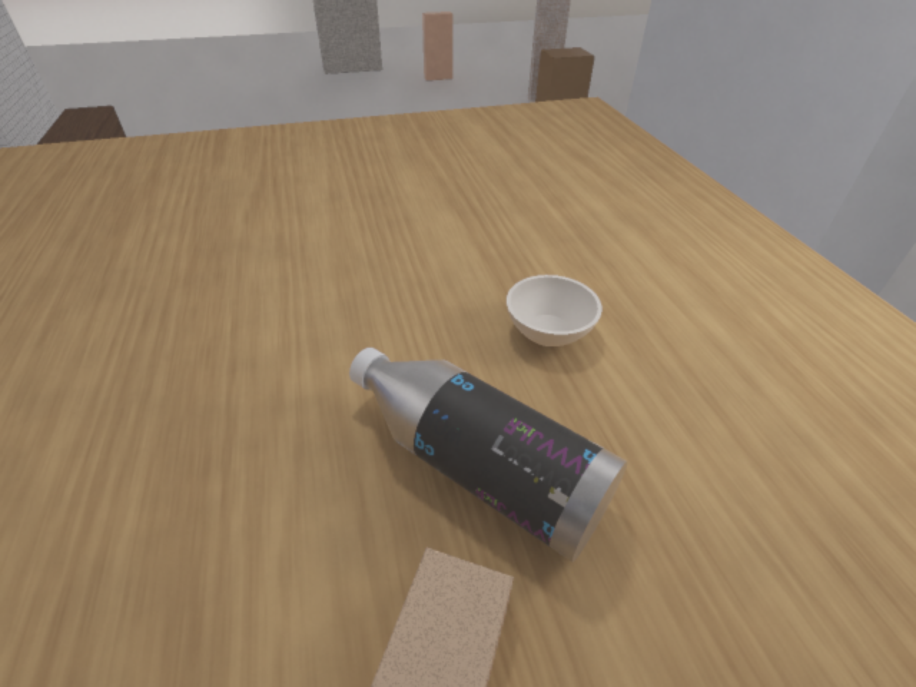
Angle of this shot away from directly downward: 47°
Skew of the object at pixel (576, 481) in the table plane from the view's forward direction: 53°
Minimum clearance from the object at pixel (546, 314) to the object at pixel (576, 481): 8 cm
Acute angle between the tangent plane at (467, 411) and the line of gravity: 74°
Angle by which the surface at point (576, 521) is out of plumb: 37°
